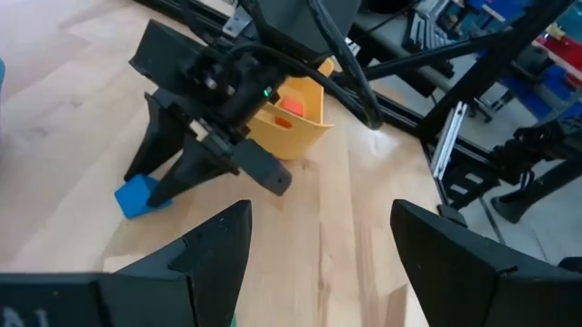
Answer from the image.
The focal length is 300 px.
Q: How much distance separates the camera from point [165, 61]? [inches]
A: ~7.3 in.
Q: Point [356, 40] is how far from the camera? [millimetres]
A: ~777 mm.
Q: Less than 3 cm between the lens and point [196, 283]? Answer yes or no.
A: No.
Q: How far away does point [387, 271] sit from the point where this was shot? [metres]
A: ~0.336 m.
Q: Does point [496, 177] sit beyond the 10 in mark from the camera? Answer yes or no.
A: Yes.
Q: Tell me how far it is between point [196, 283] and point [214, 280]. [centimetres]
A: ~0.9 cm.
